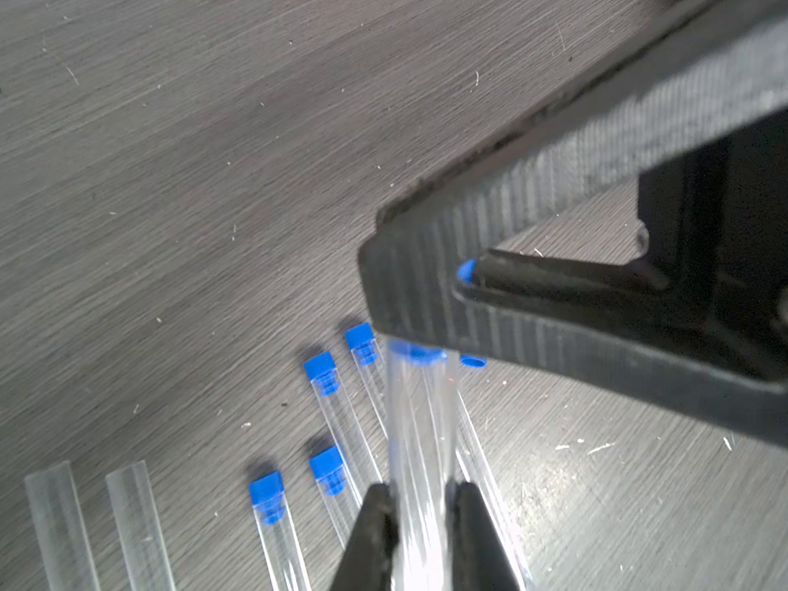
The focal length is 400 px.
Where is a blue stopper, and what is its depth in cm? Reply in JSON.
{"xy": [267, 489], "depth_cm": 19.7}
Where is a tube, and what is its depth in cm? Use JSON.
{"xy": [53, 501], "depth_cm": 18.3}
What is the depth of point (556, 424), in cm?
24.8
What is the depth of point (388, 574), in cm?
7.6
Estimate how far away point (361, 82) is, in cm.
27.9
